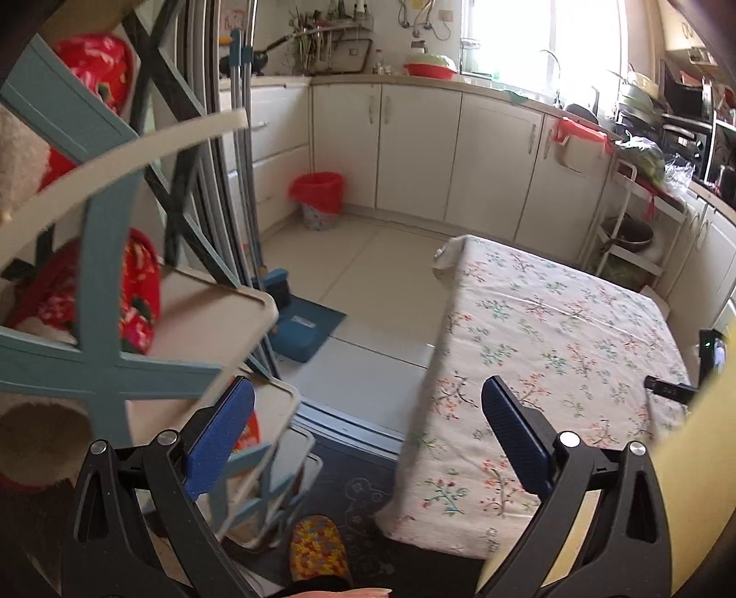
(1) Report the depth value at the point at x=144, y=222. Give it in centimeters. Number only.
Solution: 22.1
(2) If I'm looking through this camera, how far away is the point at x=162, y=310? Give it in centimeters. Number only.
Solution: 22.8
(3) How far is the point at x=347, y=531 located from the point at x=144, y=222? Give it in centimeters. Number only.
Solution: 63.9
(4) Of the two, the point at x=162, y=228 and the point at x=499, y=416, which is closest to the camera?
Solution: point at x=499, y=416
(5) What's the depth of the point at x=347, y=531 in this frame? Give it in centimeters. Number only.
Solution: 44.7
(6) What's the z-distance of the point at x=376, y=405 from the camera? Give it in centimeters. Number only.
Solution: 70.2
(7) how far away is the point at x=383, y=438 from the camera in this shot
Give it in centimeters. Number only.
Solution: 62.8
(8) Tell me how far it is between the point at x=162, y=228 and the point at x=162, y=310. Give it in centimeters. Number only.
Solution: 9.1
